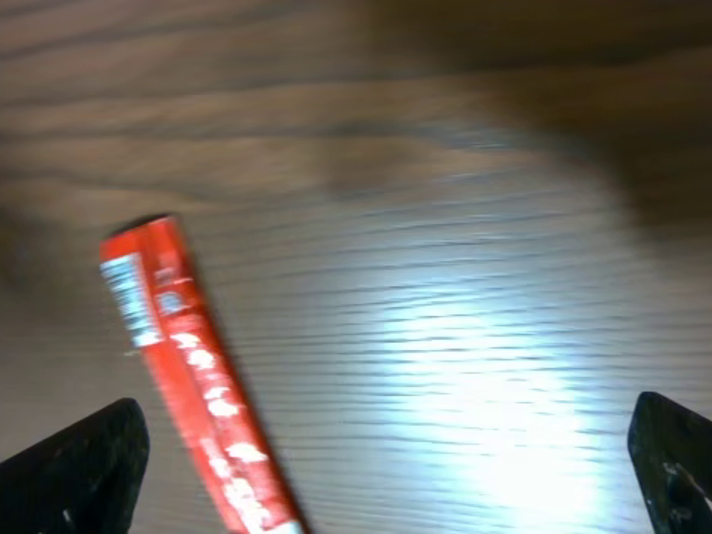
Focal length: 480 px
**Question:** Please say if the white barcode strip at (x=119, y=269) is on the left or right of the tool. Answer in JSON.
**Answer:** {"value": "left"}

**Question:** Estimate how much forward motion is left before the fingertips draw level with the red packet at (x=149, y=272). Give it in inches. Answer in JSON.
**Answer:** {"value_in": 3}

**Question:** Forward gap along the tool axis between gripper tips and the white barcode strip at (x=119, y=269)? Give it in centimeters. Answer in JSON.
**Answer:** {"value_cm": 8}

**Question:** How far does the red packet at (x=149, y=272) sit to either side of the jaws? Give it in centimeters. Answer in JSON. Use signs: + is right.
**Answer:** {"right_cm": -8}

